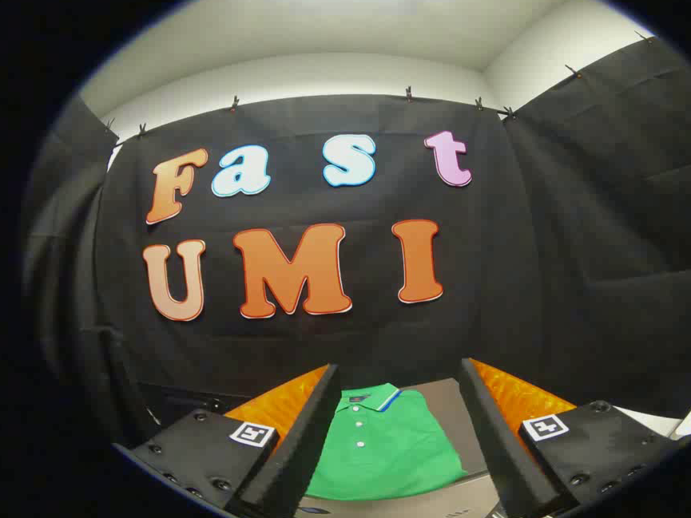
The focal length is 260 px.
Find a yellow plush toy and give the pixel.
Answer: I can't spot any yellow plush toy.
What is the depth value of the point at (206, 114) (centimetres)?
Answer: Around 95.2 cm.
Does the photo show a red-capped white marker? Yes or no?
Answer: no
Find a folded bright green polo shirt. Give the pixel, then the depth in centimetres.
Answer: (383, 447), 28.2 cm
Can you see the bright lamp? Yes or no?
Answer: no
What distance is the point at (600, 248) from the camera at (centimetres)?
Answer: Depth: 64.2 cm.
